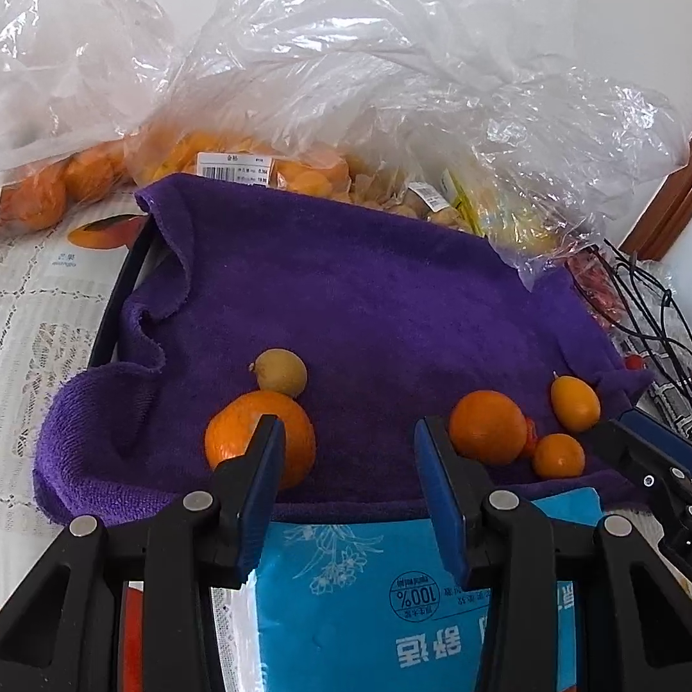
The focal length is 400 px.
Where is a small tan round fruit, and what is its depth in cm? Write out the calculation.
Pixel: (281, 370)
Edge pixels: (252, 363), (307, 379)
Size in pixels = sqrt((307 - 252)**2 + (379 - 363)**2) = 57 px
Real size ~ 2.7 cm
Depth = focal length * real size / size in pixels = 400 * 2.7 / 57 = 18.9 cm
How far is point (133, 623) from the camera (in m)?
0.10
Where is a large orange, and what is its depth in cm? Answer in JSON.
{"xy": [233, 428], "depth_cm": 13.3}
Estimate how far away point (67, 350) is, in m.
0.16
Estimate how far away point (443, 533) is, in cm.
7.7
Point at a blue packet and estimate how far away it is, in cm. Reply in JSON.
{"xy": [388, 604], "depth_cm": 9.0}
